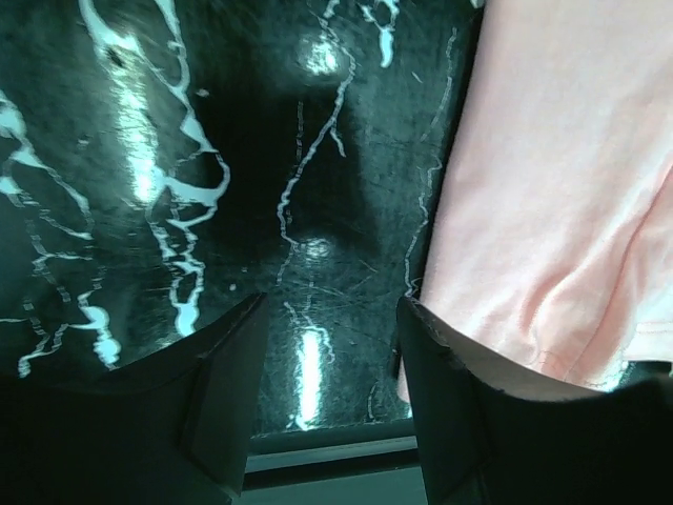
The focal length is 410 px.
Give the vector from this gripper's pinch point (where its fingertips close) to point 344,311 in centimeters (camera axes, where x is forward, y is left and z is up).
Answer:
(3.0, -0.5, -0.5)

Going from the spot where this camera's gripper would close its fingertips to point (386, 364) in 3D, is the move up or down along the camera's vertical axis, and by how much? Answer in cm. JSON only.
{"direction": "down", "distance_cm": 3.3}

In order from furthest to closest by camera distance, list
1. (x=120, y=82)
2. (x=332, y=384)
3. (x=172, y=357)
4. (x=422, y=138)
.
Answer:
1. (x=332, y=384)
2. (x=422, y=138)
3. (x=120, y=82)
4. (x=172, y=357)

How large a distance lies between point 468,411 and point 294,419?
0.151 meters

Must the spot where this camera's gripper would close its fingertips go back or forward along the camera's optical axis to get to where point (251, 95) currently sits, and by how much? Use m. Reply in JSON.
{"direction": "back", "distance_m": 0.020}

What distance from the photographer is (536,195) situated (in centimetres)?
16.2

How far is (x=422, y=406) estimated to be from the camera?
0.366 ft

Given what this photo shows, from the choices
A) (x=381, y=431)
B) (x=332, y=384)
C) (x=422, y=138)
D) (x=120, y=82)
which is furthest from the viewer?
(x=381, y=431)

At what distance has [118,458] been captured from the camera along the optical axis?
2.23 inches

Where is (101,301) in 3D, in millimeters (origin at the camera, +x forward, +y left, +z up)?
(154, 89, -17)

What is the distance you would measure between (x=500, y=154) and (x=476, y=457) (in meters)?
0.115

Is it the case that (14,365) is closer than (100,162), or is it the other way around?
(100,162)

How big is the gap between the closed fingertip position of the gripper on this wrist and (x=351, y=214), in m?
0.037

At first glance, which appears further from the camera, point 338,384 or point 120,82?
point 338,384

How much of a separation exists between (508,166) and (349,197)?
0.061 m

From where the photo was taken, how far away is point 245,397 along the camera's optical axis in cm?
11.6

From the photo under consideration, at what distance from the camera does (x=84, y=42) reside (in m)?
0.114

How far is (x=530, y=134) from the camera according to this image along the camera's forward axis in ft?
0.493

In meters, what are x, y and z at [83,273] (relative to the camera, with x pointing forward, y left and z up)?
(0.147, 0.092, -0.006)

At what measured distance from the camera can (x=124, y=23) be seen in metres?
0.114

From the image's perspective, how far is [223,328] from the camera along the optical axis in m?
0.108

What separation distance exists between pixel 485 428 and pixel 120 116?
0.424 ft

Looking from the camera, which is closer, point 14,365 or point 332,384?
point 14,365

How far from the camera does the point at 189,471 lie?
0.247ft

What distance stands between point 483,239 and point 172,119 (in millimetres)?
123

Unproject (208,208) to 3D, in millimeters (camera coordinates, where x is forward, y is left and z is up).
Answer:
(145, 46, 17)

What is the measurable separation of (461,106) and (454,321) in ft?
0.299
